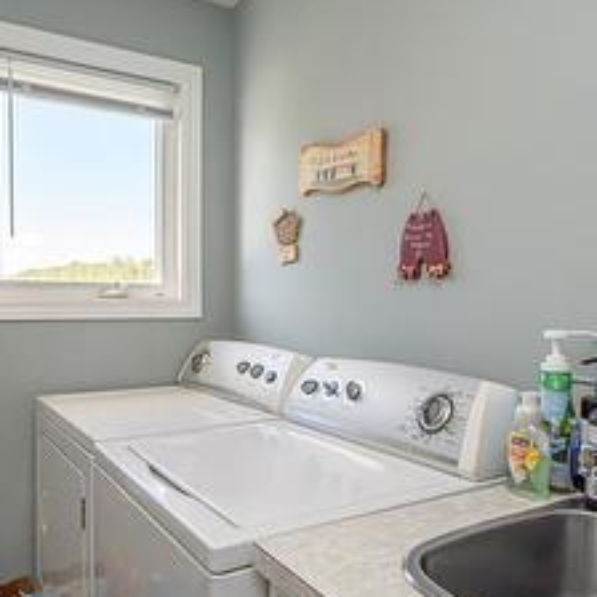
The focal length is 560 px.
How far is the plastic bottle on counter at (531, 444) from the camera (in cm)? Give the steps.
Endpoints: (528, 391), (528, 493)
Actual span ≈ 18.8 cm
Apparent span = 493 - 391 = 102 px
Depth = focal length × actual span / apparent span = 560 × 18.8 / 102 = 103.2 cm
